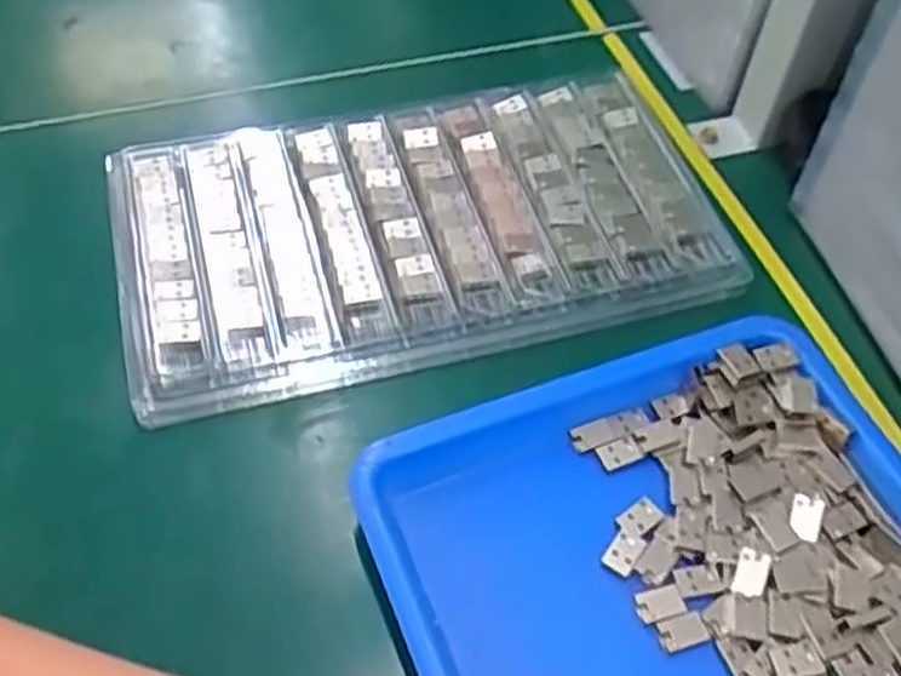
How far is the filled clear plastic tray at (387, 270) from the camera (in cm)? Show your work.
Endpoints: (116, 303), (694, 178)
Physical span ≈ 29.8 cm
Span in pixels = √((694 − 116)² + (303 − 178)²) = 591 px
Focal length ≈ 910 px
Distance from the camera = focal length × physical span / span in pixels = 910 × 29.8 / 591 = 45.9 cm
